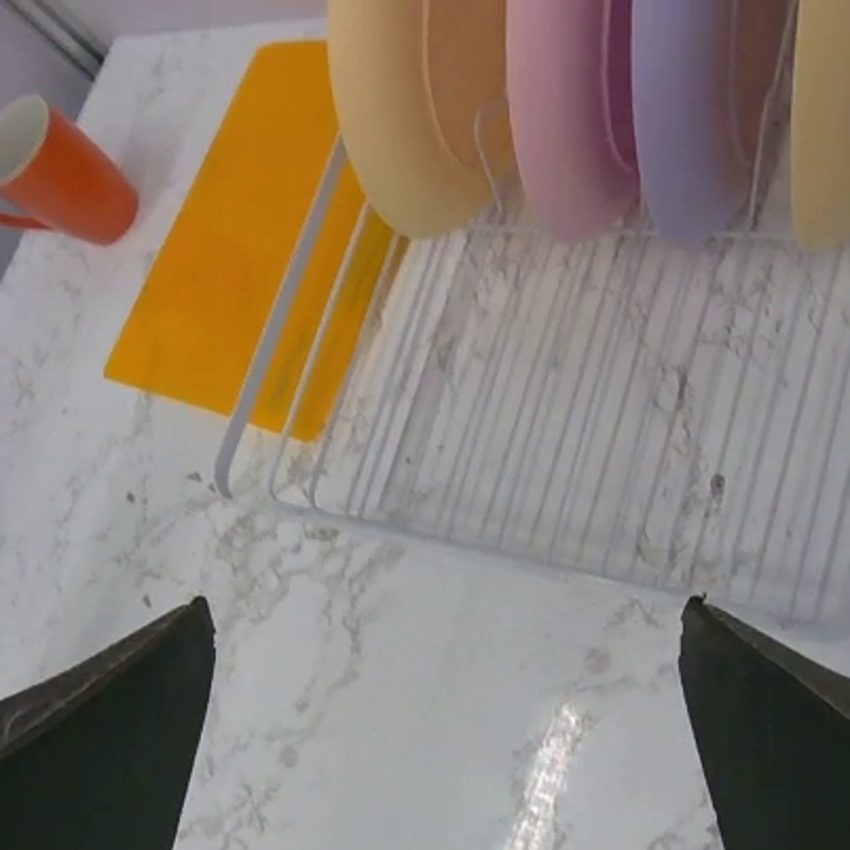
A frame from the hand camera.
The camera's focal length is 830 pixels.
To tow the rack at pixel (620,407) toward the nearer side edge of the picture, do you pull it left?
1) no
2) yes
1
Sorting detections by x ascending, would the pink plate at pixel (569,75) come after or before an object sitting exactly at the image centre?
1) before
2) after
2
